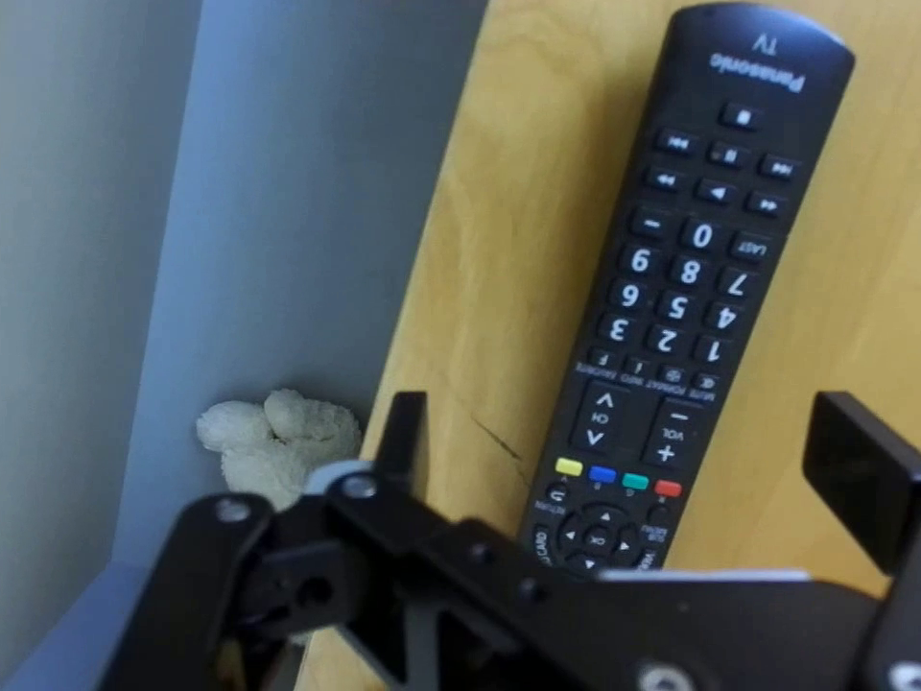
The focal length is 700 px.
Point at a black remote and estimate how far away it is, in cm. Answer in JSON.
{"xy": [751, 68], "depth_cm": 18.2}
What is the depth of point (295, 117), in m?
0.433
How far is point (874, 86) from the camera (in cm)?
20.8
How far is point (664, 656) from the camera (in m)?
0.072
